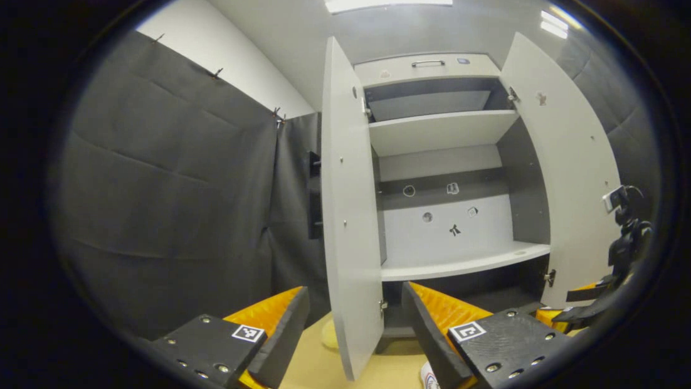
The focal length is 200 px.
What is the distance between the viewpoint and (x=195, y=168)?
749 millimetres

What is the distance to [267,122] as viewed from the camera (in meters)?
1.071

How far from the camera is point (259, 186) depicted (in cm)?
94.5

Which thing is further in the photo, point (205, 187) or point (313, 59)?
point (313, 59)

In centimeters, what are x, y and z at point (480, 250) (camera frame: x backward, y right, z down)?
(-55.6, 46.1, 22.8)

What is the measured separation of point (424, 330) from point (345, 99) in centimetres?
38.7

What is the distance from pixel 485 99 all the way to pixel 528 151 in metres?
0.324

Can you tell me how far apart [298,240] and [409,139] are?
655 mm

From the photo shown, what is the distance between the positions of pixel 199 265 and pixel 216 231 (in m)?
0.216

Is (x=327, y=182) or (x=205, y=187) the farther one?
(x=205, y=187)

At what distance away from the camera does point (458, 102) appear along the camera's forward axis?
1.980 ft

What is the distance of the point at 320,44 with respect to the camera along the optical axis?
1.612 meters

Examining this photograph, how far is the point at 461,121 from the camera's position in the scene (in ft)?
1.547

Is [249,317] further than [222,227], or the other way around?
[222,227]

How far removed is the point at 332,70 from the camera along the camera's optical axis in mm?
283

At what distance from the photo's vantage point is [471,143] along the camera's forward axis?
60.0 centimetres

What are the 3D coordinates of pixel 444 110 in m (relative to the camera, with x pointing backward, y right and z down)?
(-0.670, 0.393, -0.380)

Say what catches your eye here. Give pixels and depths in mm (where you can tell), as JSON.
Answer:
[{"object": "floor", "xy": [327, 384]}, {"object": "shoe cabinet", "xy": [446, 164], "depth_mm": 634}, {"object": "white shoe", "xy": [432, 387]}]
